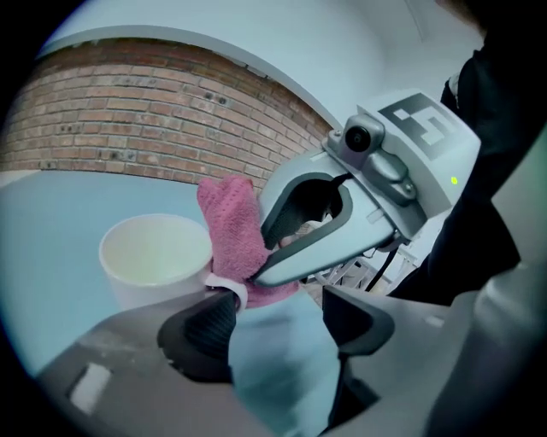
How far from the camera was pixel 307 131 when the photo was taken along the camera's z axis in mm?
742

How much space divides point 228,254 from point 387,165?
0.462ft

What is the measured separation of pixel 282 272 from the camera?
9.0 cm

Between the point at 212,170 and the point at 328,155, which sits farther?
the point at 212,170

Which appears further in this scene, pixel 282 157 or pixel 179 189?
pixel 282 157

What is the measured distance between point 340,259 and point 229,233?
80 millimetres

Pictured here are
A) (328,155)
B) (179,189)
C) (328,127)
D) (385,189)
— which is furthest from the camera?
(328,127)

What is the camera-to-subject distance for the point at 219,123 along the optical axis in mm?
496

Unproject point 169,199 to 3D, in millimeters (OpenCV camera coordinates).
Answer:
(-331, -70, 332)

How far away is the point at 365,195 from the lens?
9.4cm

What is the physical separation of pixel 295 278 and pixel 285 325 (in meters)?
0.10

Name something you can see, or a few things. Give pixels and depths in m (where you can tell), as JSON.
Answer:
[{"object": "mug", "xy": [158, 256]}, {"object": "cloth", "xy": [235, 235], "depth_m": 0.086}]

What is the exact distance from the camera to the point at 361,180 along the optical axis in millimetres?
95

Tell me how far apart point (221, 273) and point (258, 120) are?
2.487ft

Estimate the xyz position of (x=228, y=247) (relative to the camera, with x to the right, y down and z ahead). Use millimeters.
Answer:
(-33, 18, 86)

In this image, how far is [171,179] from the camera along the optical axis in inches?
19.66

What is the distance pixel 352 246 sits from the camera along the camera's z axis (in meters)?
0.09

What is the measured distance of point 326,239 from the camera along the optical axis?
0.09 metres
